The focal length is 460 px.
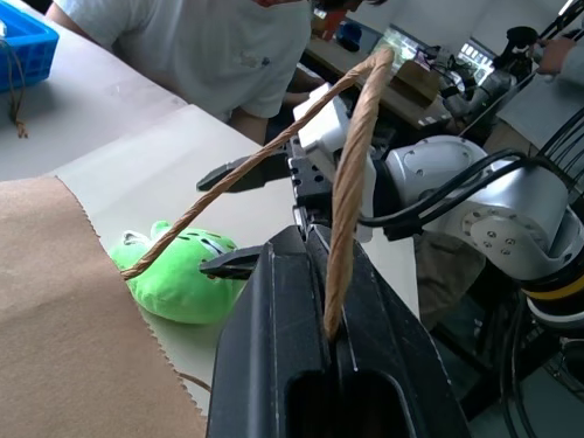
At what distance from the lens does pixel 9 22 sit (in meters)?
0.489

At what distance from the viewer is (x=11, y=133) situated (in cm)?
41.4

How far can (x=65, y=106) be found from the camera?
1.628 feet

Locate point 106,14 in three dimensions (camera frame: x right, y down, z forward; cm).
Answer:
(-30.8, -34.1, 74.4)

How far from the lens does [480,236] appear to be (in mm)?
310

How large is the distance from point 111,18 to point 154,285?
639 millimetres

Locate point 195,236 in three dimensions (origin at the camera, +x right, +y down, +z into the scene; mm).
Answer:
(-70, 13, 332)

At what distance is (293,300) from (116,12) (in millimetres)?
826

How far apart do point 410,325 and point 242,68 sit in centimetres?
88.9

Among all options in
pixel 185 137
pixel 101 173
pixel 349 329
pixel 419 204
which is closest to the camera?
pixel 349 329

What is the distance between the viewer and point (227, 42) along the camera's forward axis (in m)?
0.851

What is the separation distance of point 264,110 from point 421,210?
0.760 meters

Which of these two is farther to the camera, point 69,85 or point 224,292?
point 69,85

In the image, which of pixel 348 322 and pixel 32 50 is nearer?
pixel 348 322

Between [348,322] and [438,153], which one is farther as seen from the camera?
[438,153]

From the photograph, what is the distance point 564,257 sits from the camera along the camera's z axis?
1.021 ft

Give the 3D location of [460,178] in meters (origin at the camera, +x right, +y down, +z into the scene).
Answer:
(0.104, -0.025, 0.290)

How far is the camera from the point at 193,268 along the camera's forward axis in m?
0.306

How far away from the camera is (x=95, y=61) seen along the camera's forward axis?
2.107ft

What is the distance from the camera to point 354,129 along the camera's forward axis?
6.7 centimetres

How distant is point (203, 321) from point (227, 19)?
2.199 feet

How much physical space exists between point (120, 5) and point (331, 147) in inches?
25.90

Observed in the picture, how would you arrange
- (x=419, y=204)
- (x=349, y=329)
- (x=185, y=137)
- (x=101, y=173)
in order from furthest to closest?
(x=185, y=137) → (x=101, y=173) → (x=419, y=204) → (x=349, y=329)
